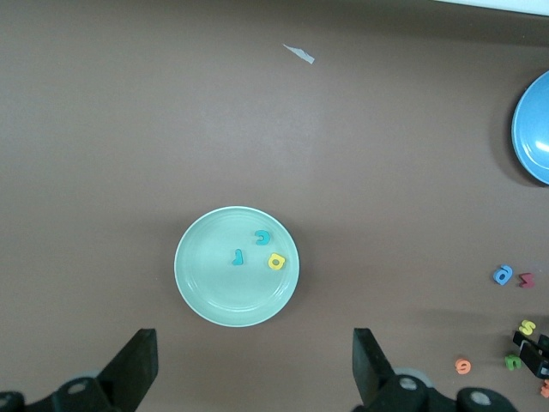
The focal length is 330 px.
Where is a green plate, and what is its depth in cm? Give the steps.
Location: (232, 287)
Opposite edges: (174, 266), (298, 266)
Span in the image = 298 − 174 = 124 px
True span ≈ 19.6 cm
Depth = focal length × true span / span in the image = 330 × 19.6 / 124 = 52.2 cm
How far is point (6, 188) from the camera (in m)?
0.52
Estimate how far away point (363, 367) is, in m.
0.13
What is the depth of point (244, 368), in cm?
57.3
